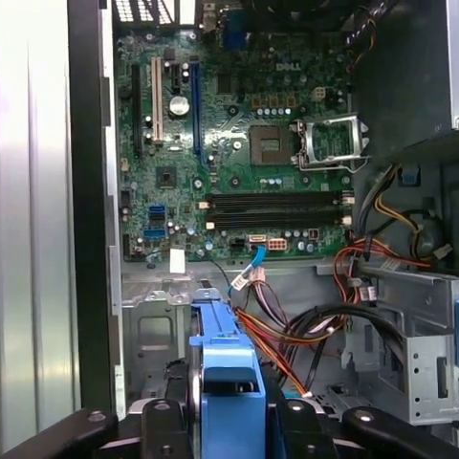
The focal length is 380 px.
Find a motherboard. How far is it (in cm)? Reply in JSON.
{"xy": [214, 186], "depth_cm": 39.7}
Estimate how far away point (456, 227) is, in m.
0.40
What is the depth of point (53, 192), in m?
0.41
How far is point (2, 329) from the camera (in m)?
0.40
